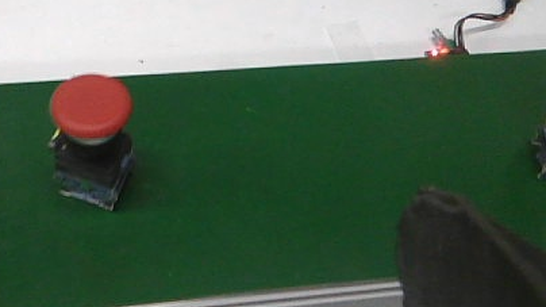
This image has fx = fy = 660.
Let's figure out how wide the red button is. In cm, please.
4.0 cm
Identify whichever of the red button and the green conveyor belt lies farther from the camera.
The green conveyor belt
